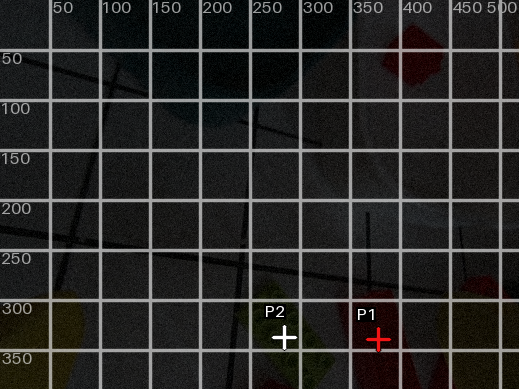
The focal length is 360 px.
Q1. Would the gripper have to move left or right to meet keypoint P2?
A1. right

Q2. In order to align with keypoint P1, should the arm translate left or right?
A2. right

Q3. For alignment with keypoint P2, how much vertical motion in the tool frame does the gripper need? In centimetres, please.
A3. down 10.8 centimeters

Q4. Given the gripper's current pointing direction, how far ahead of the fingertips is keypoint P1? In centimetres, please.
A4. ~8.8 centimeters

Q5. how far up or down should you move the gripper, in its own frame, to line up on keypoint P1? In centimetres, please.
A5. down 11.9 centimeters

